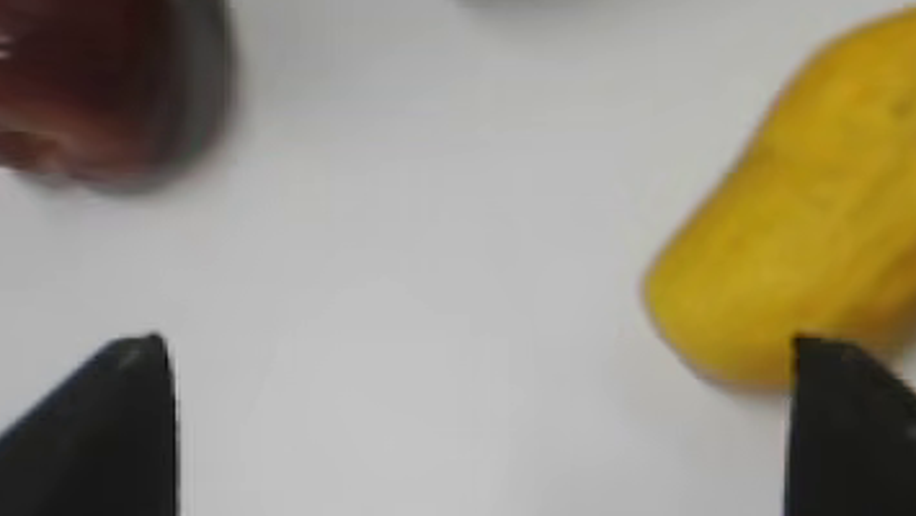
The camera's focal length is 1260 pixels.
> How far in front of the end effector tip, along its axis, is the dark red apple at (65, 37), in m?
0.206 m or so.
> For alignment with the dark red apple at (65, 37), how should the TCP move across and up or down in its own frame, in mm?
Move 103 mm left and 27 mm down.
